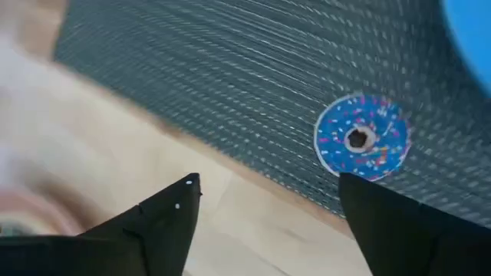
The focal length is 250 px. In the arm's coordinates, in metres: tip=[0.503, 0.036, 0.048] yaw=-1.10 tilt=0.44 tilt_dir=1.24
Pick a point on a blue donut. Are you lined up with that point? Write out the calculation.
Blue donut: at (362, 142)
Spot straight below the gripper: (287, 165)
Error right in the image ≈ 0.043 m
Error up in the image ≈ 0.016 m
Image right, in the arm's axes = (cos(yaw), sin(yaw)) = (cos(-1.10), sin(-1.10)) = (0.454, -0.891)
Image up, in the arm's axes = (-sin(yaw), cos(yaw)) = (0.891, 0.454)
Move = error right × image right + error up × image up = 0.043 × (0.454, -0.891) + 0.016 × (0.891, 0.454) = (0.034, -0.031) m
Goal = tip + move = (0.503, 0.036) + (0.034, -0.031) = (0.537, 0.005) m
Length of the move = √(0.034² + (-0.031)²) = 0.046 m
Lined up (within 0.02 m)? 0.046 ≥ 0.02, so no
